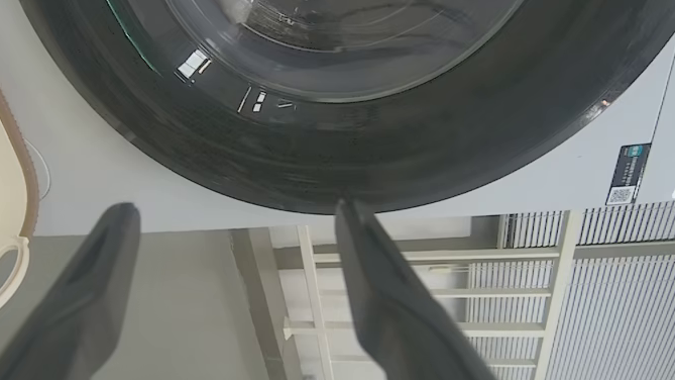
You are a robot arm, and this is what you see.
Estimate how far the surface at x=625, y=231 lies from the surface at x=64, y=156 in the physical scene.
188.5 centimeters
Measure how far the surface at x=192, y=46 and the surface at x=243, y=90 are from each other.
5.9 centimeters
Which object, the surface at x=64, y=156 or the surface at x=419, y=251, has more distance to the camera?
the surface at x=419, y=251
